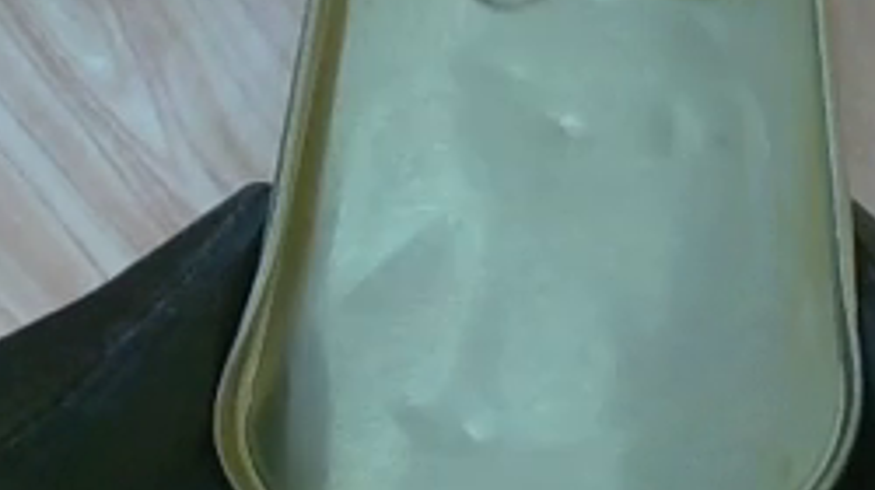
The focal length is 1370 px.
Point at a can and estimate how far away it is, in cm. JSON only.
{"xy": [540, 379], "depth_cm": 11.4}
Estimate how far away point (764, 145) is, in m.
0.126
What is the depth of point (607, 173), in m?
0.125
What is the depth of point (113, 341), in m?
0.100
